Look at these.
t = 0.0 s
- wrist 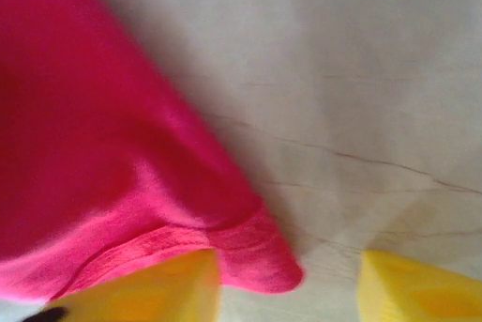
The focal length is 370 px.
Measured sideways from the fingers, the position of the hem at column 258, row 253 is 0.007 metres to the left.
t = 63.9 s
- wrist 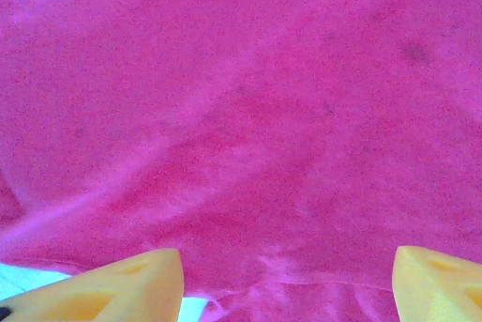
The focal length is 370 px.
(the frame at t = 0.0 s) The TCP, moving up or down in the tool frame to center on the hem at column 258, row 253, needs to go 0.008 metres up.
